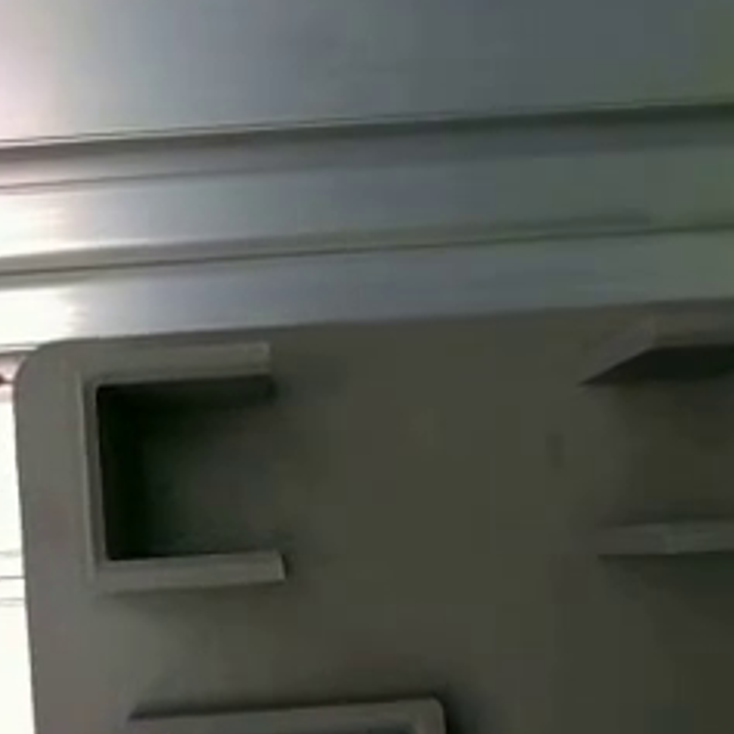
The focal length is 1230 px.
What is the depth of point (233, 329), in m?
0.236
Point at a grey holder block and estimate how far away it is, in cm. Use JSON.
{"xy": [732, 413], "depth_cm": 23.0}
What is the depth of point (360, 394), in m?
0.234
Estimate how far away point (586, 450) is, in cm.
23.3
